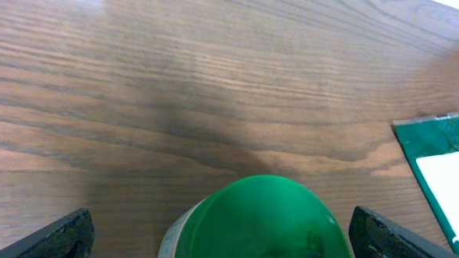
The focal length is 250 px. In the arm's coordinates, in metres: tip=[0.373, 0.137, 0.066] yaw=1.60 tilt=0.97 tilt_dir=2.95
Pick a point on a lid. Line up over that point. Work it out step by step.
Lid: at (262, 234)
Going straight down, the gripper lands at: (216, 232)
Offset right in the image ≈ 0.012 m
Offset up in the image ≈ -0.002 m
Image right, in the arm's axes = (cos(yaw), sin(yaw)) = (cos(1.60), sin(1.60)) = (-0.029, 1.000)
Image up, in the arm's axes = (-sin(yaw), cos(yaw)) = (-1.000, -0.029)
Move = offset right × image right + offset up × image up = 0.012 × (-0.029, 1.000) + (-0.002) × (-1.000, -0.029) = (0.002, 0.012) m
Target = tip + move = (0.373, 0.137) + (0.002, 0.012) = (0.375, 0.149) m
Distance to move = √(0.002² + 0.012²) = 0.012 m
Already lined up (within 0.02 m)? 0.012 < 0.02, so yes
